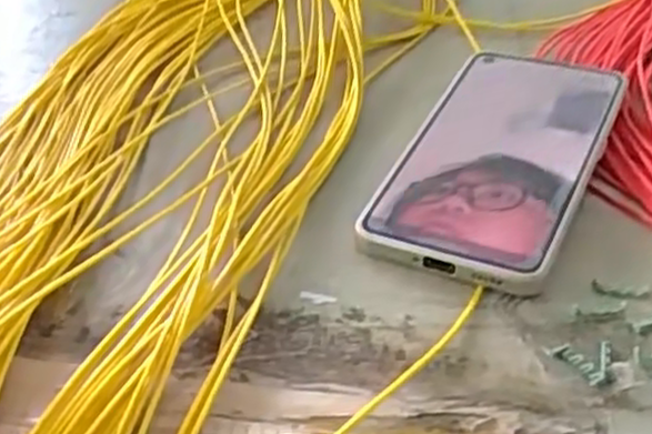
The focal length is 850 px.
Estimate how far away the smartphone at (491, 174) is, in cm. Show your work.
Edge pixels: (534, 58), (442, 274)
Real size across the view: about 10.2 cm
Size in the image = sqrt((534 - 442)^2 + (274 - 58)^2) = 235 px
Distance from the camera = focal length * real size / size in the image = 850 * 10.2 / 235 = 36.9 cm
